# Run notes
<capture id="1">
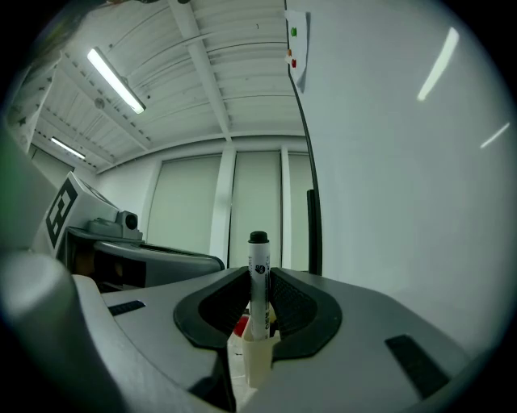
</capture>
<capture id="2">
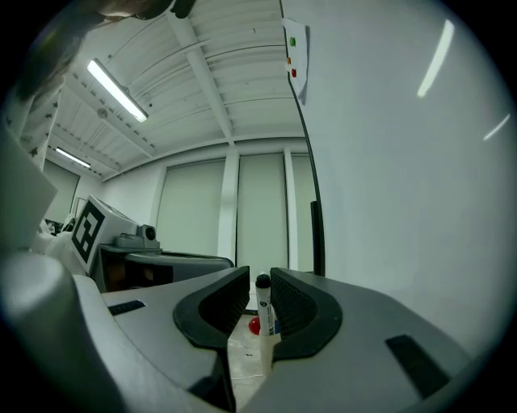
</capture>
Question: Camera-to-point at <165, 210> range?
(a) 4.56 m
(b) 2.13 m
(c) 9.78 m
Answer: b

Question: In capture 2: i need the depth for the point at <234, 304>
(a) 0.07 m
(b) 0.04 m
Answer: a

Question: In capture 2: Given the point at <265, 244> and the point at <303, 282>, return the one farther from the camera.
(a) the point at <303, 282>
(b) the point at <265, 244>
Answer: b

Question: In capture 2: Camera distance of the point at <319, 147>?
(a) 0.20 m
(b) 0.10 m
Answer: a

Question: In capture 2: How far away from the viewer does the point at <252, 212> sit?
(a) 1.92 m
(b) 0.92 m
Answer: a

